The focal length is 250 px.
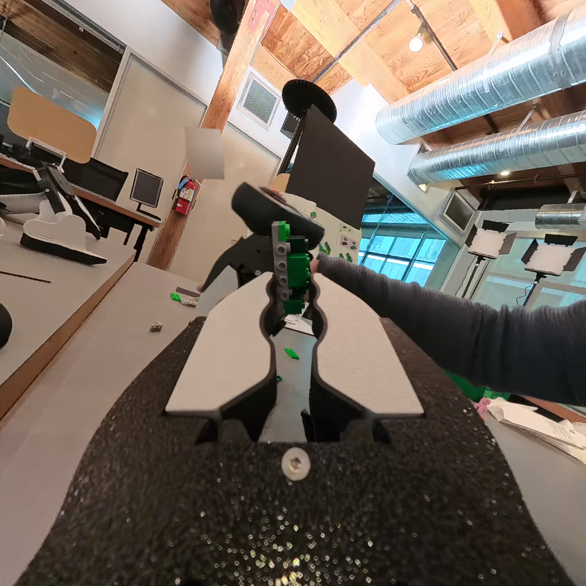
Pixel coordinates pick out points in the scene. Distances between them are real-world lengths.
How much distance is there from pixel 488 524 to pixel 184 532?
0.052 metres

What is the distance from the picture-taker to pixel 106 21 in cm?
273.5

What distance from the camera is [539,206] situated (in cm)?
357.8

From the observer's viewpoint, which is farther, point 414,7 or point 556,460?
point 414,7

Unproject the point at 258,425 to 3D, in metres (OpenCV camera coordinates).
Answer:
(-0.031, 0.118, 0.219)

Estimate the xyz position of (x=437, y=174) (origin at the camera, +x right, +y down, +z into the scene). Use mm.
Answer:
(1869, -1537, 3179)

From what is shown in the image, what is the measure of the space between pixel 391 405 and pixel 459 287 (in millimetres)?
5112

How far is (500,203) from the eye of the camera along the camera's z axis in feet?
13.101

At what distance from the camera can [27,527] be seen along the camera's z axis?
0.330 feet

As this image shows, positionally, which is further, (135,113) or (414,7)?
(135,113)

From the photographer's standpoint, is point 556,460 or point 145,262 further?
point 145,262

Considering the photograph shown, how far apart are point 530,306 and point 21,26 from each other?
709.1 centimetres

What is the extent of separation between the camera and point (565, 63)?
1.651 metres

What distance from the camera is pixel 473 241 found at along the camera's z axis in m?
2.086

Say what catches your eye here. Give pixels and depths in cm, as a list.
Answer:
- instruction booklet [343, 240]: 75.4 cm

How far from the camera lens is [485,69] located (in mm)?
1972

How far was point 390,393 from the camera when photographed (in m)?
0.068

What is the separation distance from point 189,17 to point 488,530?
4670 mm
